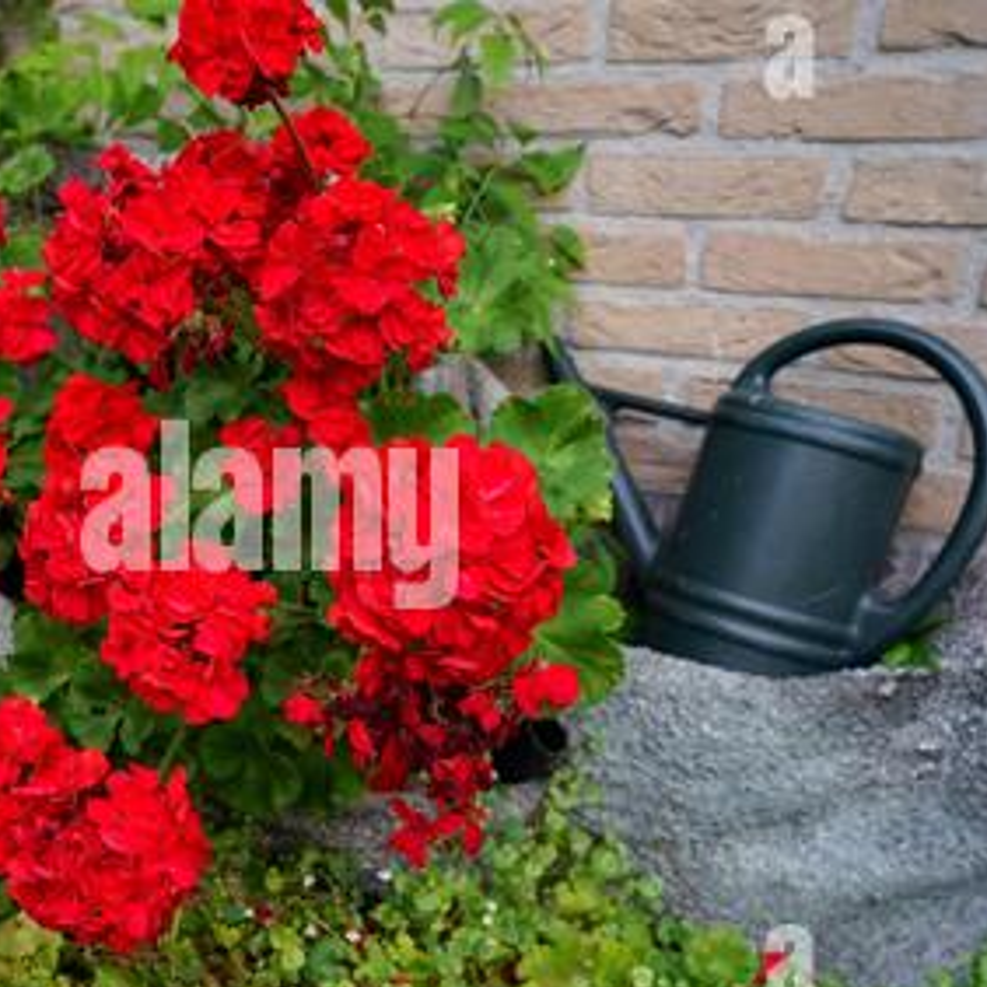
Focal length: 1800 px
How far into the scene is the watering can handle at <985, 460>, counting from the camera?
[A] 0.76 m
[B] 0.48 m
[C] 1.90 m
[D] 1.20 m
D

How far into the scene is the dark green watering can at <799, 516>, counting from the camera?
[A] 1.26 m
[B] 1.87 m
A

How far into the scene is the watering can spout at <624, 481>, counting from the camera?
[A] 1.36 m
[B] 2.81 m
A

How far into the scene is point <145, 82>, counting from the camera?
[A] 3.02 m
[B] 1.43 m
B

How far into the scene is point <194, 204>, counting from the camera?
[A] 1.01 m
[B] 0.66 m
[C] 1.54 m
A

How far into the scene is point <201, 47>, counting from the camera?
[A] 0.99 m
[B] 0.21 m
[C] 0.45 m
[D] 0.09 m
A

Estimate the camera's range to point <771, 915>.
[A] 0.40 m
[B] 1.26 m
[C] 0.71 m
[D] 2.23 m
B

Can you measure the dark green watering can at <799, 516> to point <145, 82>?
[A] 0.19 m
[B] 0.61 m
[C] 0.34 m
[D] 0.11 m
B

